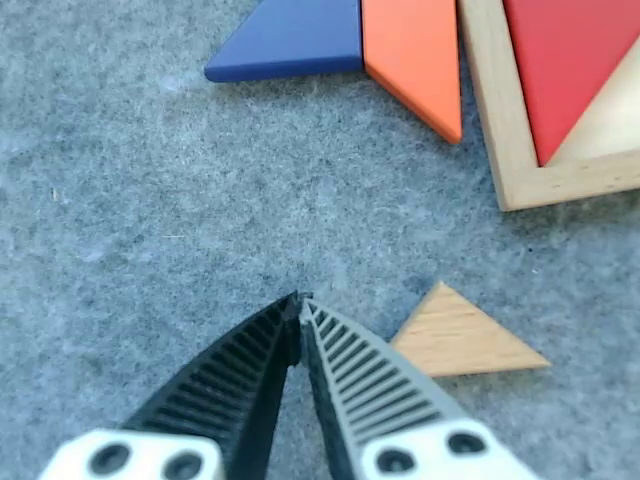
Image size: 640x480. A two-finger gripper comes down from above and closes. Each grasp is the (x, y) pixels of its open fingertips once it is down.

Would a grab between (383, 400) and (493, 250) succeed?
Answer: Yes

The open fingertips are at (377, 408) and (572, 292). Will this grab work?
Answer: Yes

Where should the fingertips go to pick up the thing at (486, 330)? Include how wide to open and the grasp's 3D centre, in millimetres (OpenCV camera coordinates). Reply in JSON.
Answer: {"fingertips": [[382, 376], [534, 295]], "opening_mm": 45, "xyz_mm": [36, 26, 120]}

